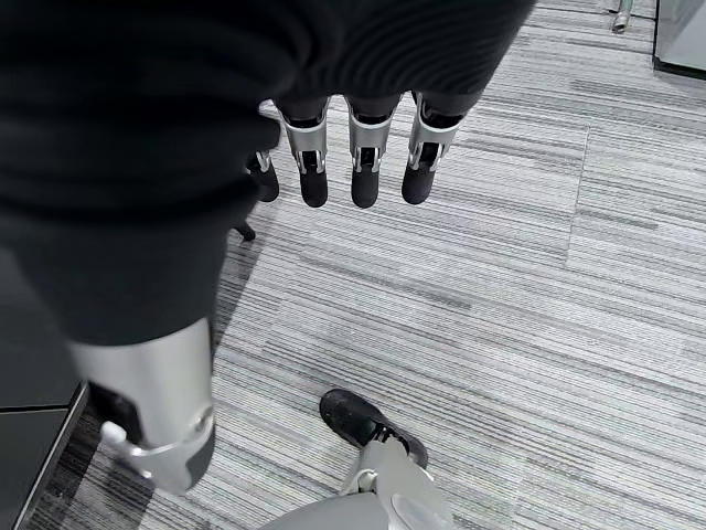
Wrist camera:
The estimated depth of the surface at <103, 336> from the camera is 3.1 inches.
The range from the camera to the surface at <269, 95> is 2.7 inches.
Straight-line distance, the surface at <103, 336> to the surface at <630, 440>: 27.6 inches.
The z-distance from the camera to the surface at <517, 87> is 28.7 inches.
